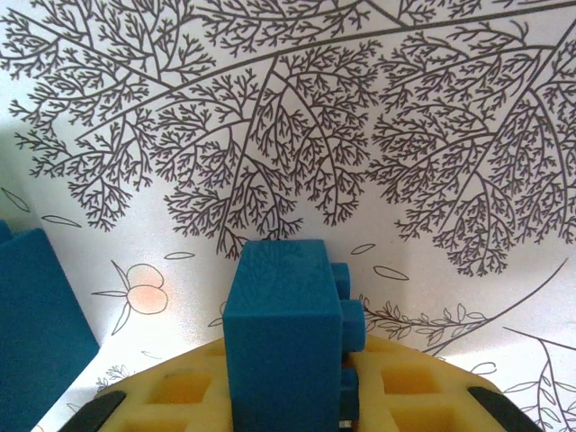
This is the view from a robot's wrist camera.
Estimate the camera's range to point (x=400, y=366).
approximately 7.1 centimeters

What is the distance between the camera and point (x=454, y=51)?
approximately 7.2 centimeters

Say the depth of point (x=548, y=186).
approximately 7.9 centimeters

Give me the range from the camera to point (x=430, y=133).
approximately 7.7 centimeters

